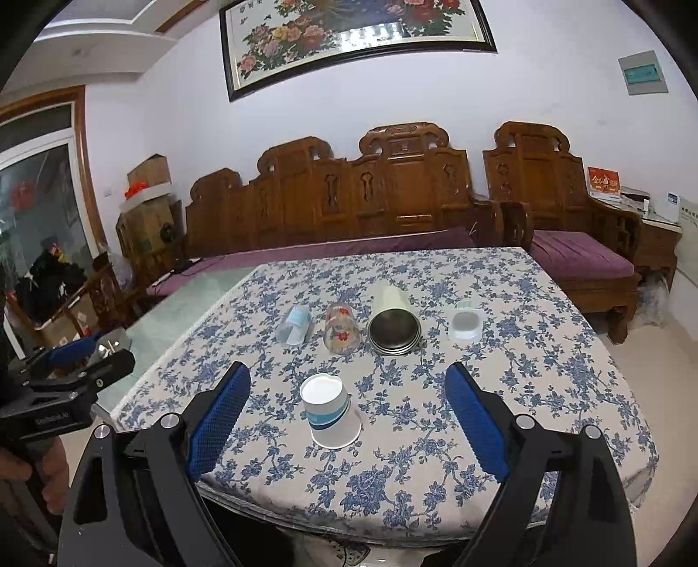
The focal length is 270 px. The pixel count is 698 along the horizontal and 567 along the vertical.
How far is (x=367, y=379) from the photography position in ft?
1.38

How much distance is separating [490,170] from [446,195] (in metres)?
0.32

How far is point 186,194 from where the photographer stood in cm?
189.5

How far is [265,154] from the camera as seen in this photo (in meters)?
1.58

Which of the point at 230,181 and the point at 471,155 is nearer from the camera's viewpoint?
the point at 471,155

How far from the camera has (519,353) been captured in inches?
15.33

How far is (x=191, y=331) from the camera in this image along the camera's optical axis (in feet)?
2.15

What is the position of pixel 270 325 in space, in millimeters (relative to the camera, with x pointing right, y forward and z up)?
(-184, 622, -74)

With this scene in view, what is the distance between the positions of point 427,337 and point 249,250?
1.62 meters

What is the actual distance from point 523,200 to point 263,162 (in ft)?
5.49

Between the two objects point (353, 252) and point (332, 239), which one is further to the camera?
point (332, 239)

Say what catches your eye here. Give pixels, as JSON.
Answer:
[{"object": "wall painting", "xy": [349, 39]}]

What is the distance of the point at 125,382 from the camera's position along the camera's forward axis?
1.584 ft

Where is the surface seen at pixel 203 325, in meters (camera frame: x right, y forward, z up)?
(-0.404, 0.677, -0.088)

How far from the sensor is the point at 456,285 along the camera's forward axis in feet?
2.11

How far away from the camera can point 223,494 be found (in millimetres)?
272

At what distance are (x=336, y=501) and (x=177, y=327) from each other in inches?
27.45
